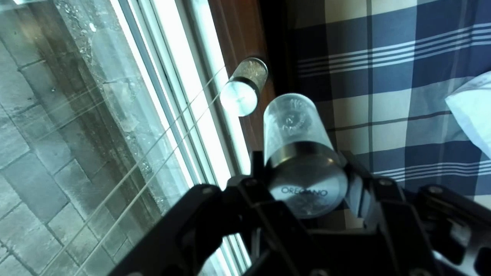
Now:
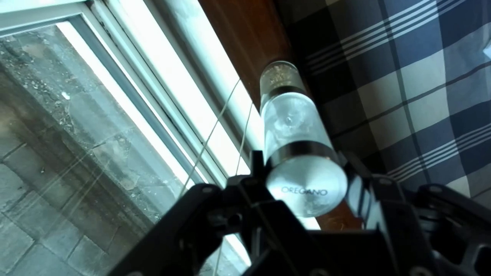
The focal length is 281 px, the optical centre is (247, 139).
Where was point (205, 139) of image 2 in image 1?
[190, 101]
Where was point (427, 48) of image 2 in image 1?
[398, 83]
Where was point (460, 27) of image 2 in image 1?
[430, 74]
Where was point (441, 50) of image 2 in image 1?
[409, 89]
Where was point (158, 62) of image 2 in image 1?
[168, 30]
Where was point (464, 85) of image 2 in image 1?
[423, 124]
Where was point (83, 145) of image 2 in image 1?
[96, 78]
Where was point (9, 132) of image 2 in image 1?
[33, 45]
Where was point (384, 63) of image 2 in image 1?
[360, 85]
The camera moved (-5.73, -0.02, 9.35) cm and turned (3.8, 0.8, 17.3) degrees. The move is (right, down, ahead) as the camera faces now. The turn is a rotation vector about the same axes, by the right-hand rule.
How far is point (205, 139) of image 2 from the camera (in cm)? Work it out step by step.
In image 1: (190, 101)
Lens distortion: small
Corrected for the turn = (190, 101) rotated by (-3.8, -0.8, -17.3) degrees = (180, 139)
Parallax in x = 180 - 205 = -25 px
Pixels from centre = 180 - 247 = -67 px
Depth = (focal length · move right - pixels from centre · move ahead) / parallax = (281 · (-5.73) - (-67) · 9.35) / (-25) = (-1610.13 - (-626.45)) / (-25) = -983.68 / (-25) = 39.3 cm
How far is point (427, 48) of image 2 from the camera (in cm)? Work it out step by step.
In image 1: (398, 83)
Lens distortion: small
Corrected for the turn = (398, 83) rotated by (-3.8, -0.8, -17.3) degrees = (371, 62)
Parallax in x = 371 - 427 = -56 px
Pixels from centre = 371 - 247 = 124 px
Depth = (focal length · move right - pixels from centre · move ahead) / parallax = (281 · (-5.73) - 124 · 9.35) / (-56) = (-1610.13 - 1159.4) / (-56) = -2769.53 / (-56) = 49.5 cm
